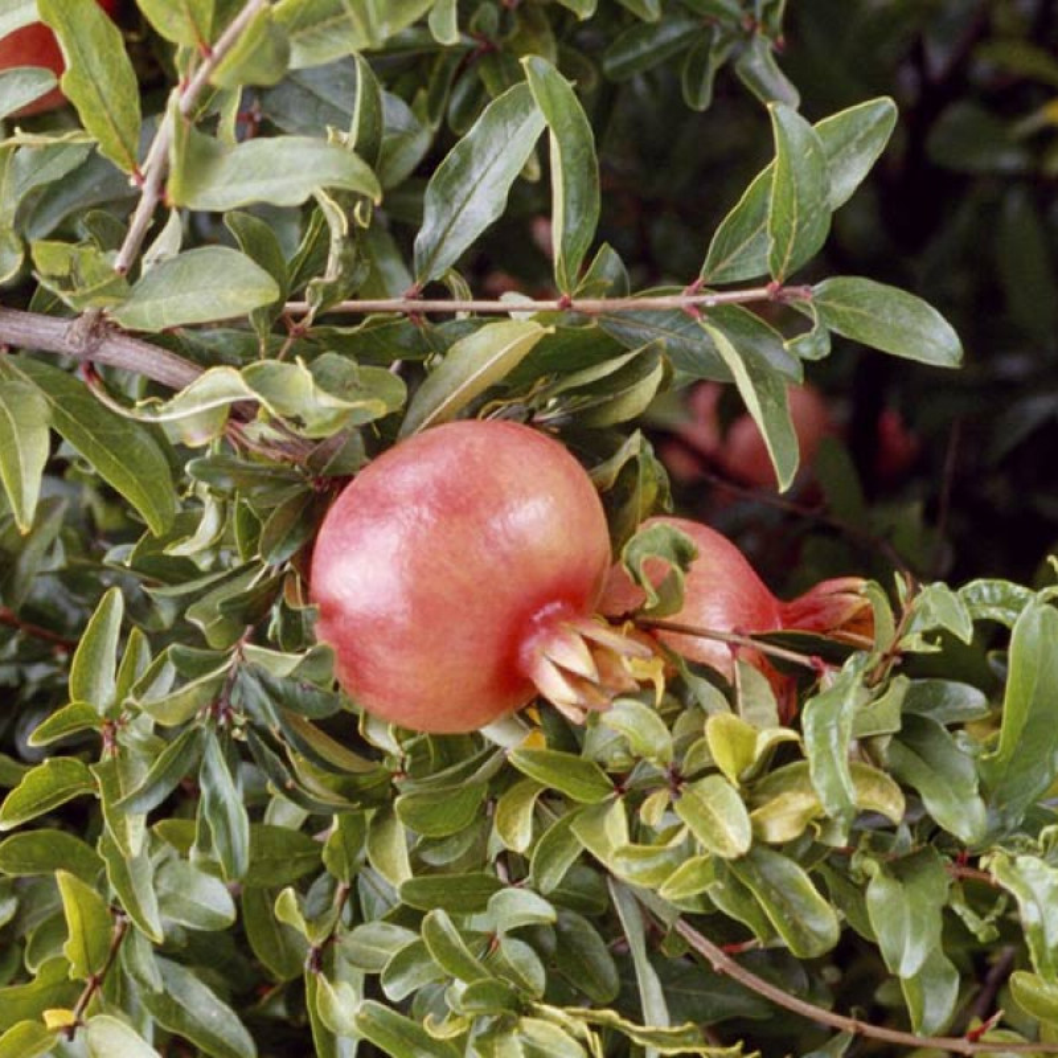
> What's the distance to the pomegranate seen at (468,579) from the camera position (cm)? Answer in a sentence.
The pomegranate seen at (468,579) sits about 69.6 cm away.
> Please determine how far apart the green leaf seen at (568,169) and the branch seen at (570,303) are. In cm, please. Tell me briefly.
Just about 3.9 cm.
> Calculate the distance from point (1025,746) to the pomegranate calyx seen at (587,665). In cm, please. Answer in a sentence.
I get 12.7 cm.
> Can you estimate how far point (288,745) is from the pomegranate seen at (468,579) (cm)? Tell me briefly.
Estimated: 9.2 cm.
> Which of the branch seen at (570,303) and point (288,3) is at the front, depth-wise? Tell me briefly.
point (288,3)
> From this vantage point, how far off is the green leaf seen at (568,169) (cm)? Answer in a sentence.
It's 75.7 cm away.
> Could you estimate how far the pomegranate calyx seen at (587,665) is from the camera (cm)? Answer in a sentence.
The camera is 69.8 cm from the pomegranate calyx seen at (587,665).
